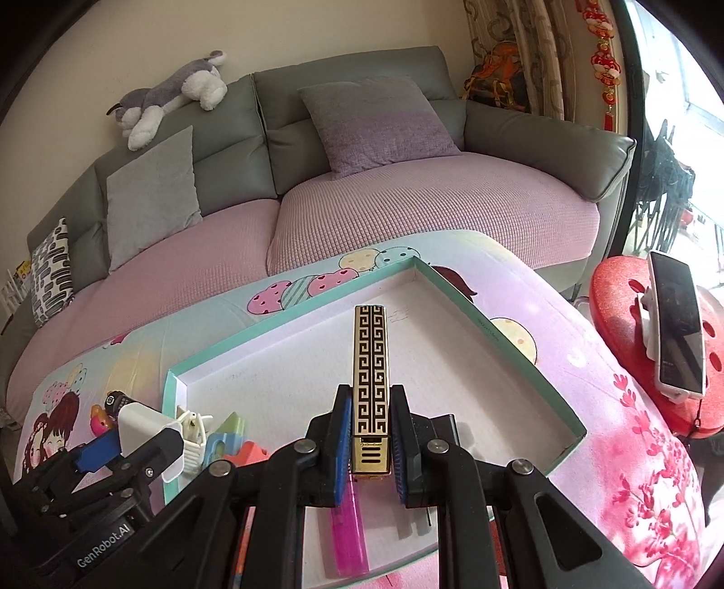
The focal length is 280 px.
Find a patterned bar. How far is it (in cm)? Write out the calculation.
Location: (371, 363)
Edges: (353, 390), (388, 390)
Size in the image = 388 - 353 = 35 px
Real size ≈ 1.5 cm
Distance = focal length × real size / size in the image = 280 × 1.5 / 35 = 12.0 cm
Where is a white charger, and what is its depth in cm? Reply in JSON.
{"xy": [138, 426], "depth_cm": 12.1}
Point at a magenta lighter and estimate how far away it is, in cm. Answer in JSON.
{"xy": [349, 539], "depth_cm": 13.3}
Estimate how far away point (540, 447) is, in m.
0.153
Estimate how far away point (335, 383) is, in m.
0.226
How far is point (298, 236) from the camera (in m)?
0.481
